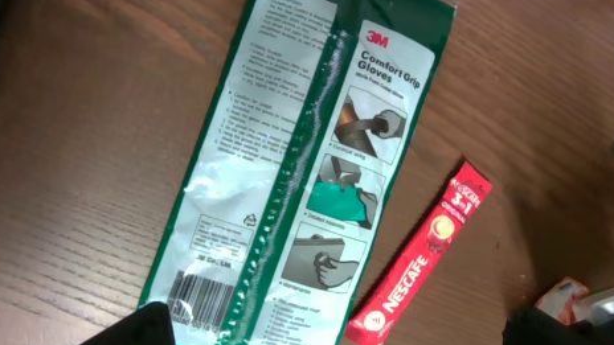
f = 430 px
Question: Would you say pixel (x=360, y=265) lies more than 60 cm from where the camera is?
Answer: nope

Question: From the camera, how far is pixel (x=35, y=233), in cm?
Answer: 26.5 cm

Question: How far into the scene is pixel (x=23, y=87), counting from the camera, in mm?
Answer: 259 mm

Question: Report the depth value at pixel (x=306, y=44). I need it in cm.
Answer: 27.8 cm

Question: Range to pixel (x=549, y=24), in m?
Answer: 0.333 m

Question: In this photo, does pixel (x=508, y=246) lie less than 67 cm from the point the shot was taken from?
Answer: yep

